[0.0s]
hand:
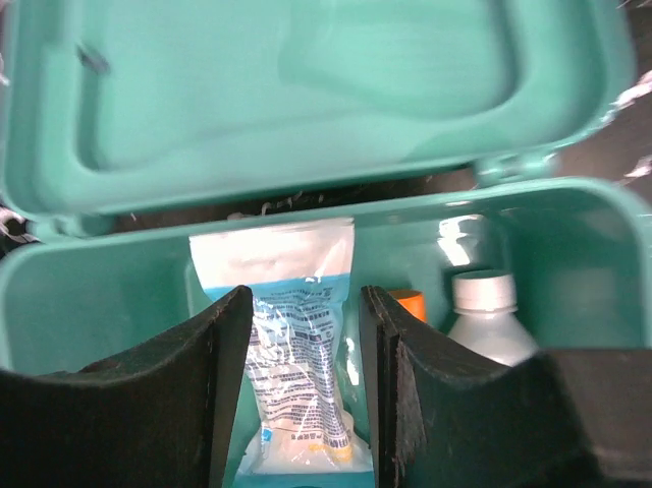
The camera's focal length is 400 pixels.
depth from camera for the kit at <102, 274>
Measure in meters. Roughly 0.183 m from the viewpoint.
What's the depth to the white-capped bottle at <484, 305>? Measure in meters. 0.198 m or so.
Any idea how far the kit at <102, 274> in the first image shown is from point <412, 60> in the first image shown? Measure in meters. I get 0.163 m.
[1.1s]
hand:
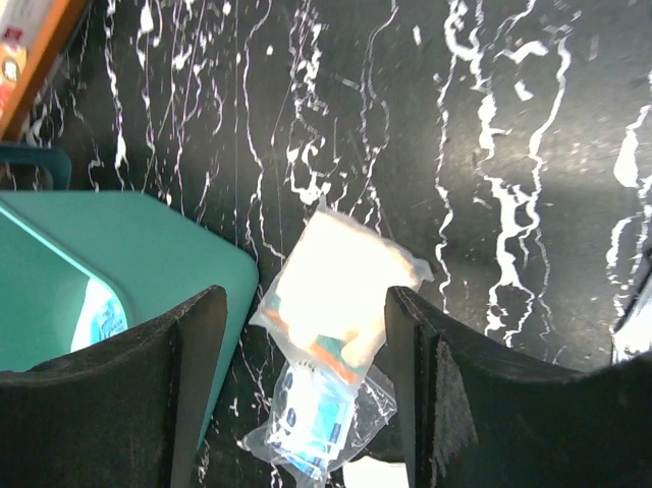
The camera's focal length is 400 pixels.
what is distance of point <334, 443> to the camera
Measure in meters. About 0.289 m.
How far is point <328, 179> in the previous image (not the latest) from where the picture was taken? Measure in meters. About 0.126 m from the camera.
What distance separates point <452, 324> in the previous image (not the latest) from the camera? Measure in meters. I'd estimate 0.234 m.
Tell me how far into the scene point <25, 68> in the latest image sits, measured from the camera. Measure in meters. Somewhere near 0.344 m.
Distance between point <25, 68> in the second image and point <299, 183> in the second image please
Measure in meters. Just about 0.274 m.
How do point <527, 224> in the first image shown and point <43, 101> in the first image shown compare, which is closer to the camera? I'd say point <43, 101> in the first image shown.
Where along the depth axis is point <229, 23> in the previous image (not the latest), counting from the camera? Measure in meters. Roughly 0.169 m.
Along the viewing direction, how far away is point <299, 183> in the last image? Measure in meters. Close to 0.281 m.
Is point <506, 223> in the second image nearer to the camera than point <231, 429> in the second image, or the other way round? Looks like point <506, 223> in the second image.
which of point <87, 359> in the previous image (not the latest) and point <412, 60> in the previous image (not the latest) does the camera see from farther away That would be point <87, 359> in the previous image (not the latest).
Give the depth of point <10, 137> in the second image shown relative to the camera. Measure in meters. Looks like 0.392 m.
